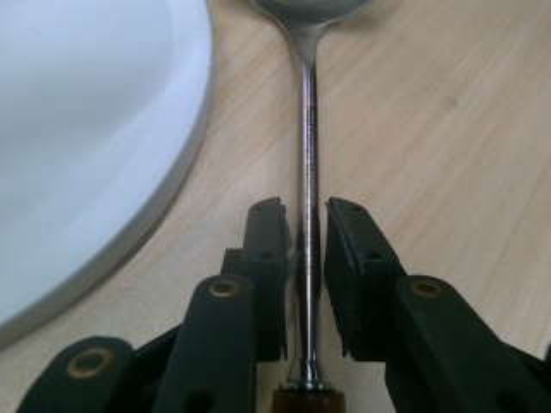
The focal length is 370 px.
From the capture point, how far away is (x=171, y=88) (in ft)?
0.375

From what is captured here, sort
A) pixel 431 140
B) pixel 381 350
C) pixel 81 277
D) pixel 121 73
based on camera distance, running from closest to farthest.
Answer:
1. pixel 381 350
2. pixel 81 277
3. pixel 121 73
4. pixel 431 140

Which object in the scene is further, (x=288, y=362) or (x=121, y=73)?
(x=121, y=73)

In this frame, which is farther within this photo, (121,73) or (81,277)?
(121,73)

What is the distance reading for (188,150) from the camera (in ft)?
0.365

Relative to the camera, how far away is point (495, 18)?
170 mm

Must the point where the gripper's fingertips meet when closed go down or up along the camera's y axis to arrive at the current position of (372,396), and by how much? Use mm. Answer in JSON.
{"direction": "down", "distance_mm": 44}

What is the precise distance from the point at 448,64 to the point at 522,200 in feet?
0.204

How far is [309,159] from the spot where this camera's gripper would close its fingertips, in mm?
23

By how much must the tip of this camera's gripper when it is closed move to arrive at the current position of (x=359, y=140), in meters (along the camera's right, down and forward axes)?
(0.021, -0.030, 0.018)

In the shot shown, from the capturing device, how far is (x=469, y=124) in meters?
0.142

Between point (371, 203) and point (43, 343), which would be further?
point (371, 203)

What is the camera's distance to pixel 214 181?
0.380 ft

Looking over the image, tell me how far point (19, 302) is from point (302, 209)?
7.2 centimetres

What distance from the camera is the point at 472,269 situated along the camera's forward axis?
119 millimetres

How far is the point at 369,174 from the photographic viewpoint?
0.413 ft

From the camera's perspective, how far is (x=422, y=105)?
14.2cm

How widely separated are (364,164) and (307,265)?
0.052 m

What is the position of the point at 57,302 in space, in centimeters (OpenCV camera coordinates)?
(-5.4, 2.4, 9.1)

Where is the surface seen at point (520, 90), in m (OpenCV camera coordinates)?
(0.101, -0.048, 0.154)

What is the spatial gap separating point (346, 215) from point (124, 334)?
0.209 feet

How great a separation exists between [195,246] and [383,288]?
5.7cm

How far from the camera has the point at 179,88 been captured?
0.377 ft

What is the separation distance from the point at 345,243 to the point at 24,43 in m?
0.115

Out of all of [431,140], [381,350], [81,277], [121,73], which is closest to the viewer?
[381,350]

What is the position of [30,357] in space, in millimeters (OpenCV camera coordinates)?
(-60, 37, 89)

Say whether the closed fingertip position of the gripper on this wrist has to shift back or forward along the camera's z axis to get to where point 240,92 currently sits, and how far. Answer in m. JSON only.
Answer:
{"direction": "forward", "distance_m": 0.018}
